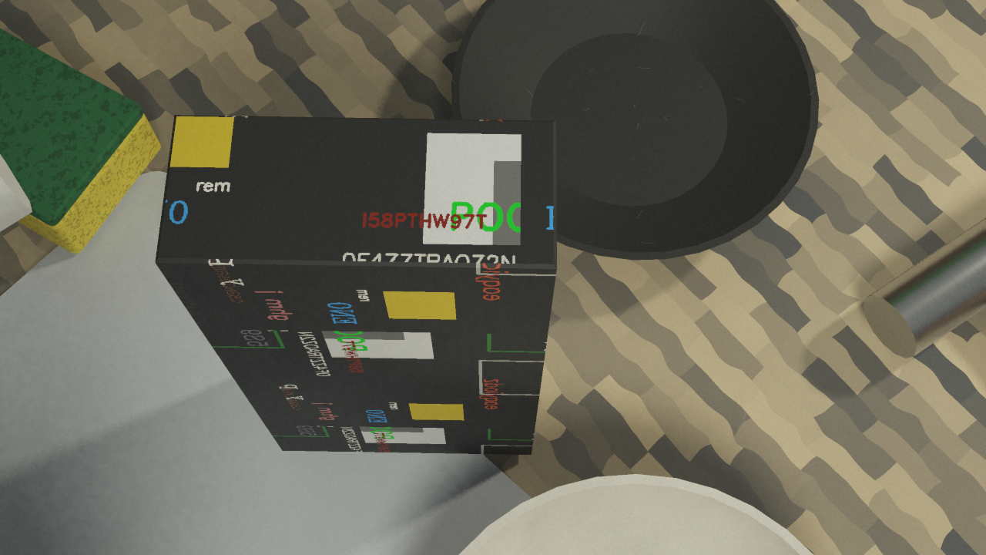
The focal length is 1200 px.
The plate at 649,112 sits 48.0cm from the camera.
The z-distance from the camera to the box at 370,274 is 27.0cm.
The distance between the lens and the spot at 674,181 is 46.9cm.
Between the spot at 671,149 and the spot at 403,321, the one lying at greater depth is the spot at 671,149.
From the viewpoint, the spot at 907,280 is farther than the spot at 337,291 by approximately 15.2cm.
A string stretched from the box at 370,274 to the plate at 649,112 would measure 23.8cm.
The spot at 692,206 and the spot at 671,149 are 2.8cm apart.
